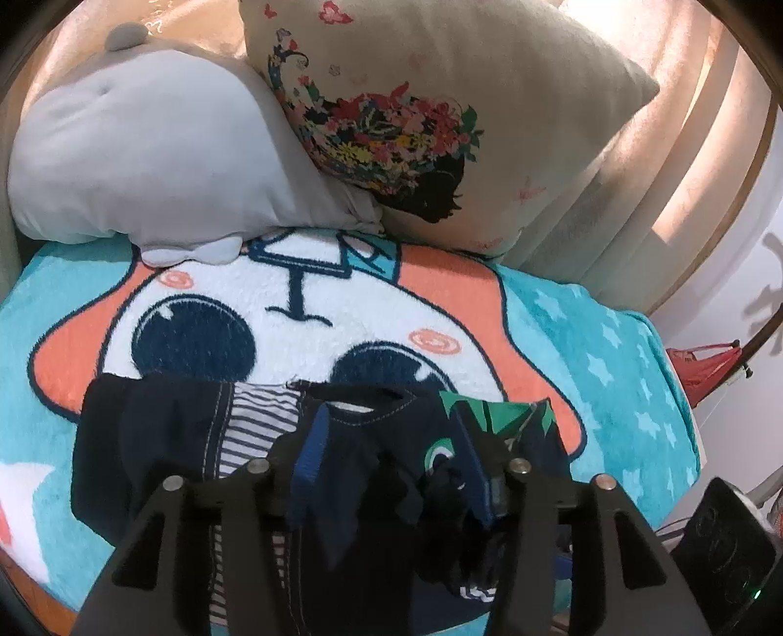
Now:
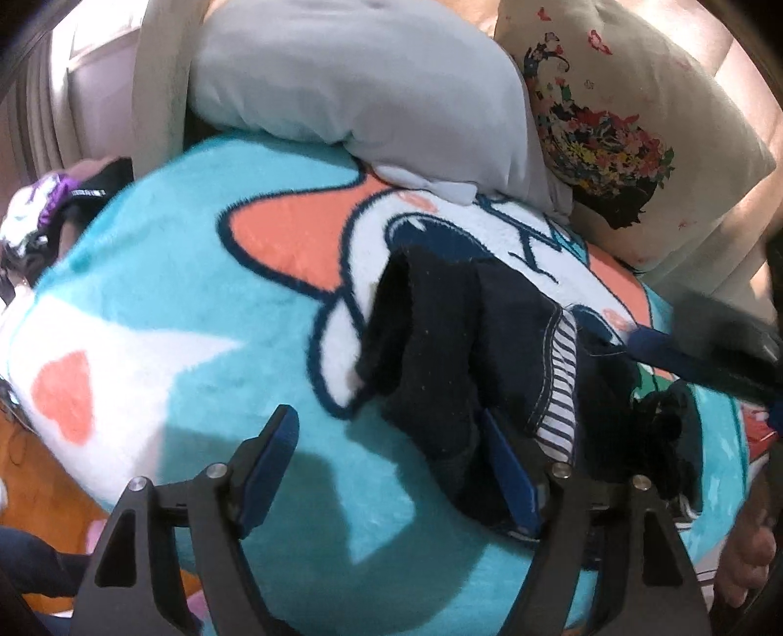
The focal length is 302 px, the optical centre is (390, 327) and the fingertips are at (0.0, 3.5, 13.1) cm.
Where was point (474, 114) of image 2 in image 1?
[195, 171]
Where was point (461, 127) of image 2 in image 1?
[184, 192]
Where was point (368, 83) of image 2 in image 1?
[99, 186]
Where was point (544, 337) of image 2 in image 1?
[206, 446]
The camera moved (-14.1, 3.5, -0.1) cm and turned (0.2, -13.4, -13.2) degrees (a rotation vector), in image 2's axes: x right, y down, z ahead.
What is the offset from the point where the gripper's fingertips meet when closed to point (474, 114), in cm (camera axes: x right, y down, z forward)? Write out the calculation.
Same point in image 1: (195, 171)
Lens distortion: too large to triangulate
Depth by eye ≈ 19.9 cm
Right of the camera ≈ 7.1 cm
Down from the camera ≈ -17.9 cm
From the fingertips = (right, down, depth) − fingertips = (7.1, -17.9, 19.9) − (0.0, 3.5, 13.1) = (7.1, -21.4, 6.8) cm
Between the fingers? no
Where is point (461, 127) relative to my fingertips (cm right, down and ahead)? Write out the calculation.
Same point in image 1: (184, 192)
Lens distortion: too large to triangulate
Depth by eye ≈ 20.8 cm
Right of the camera ≈ 6.0 cm
Down from the camera ≈ -16.9 cm
From the fingertips = (right, down, depth) − fingertips = (6.0, -16.9, 20.8) − (0.0, 3.5, 13.1) = (6.0, -20.4, 7.7) cm
Between the fingers? no
